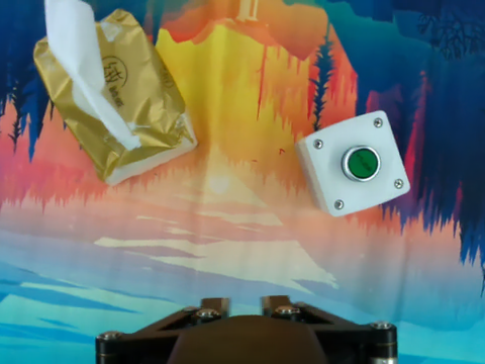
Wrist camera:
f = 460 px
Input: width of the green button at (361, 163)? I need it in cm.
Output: 2.8 cm or so.
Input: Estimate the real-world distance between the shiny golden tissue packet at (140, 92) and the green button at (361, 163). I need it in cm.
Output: Approximately 18.9 cm.
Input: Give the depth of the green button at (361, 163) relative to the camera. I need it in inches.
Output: Around 14.2 in.
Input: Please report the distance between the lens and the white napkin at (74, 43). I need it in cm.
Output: Estimated at 34.5 cm.
